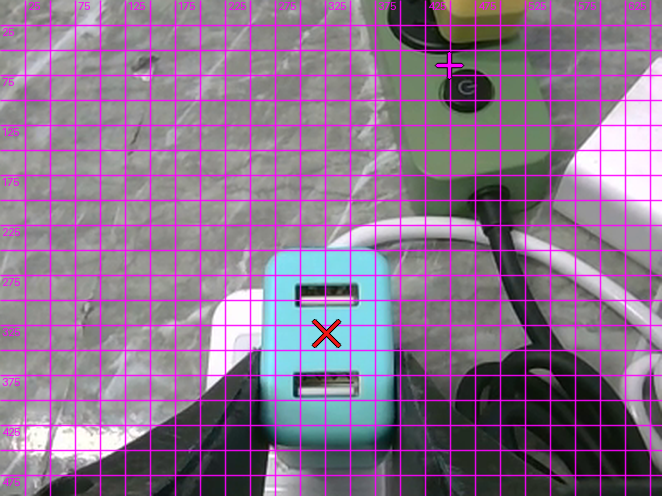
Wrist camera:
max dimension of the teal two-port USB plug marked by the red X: 41 millimeters
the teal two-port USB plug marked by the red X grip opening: 26 millimeters
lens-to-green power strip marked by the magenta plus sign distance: 215 millimeters
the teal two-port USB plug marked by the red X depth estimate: 130 millimeters
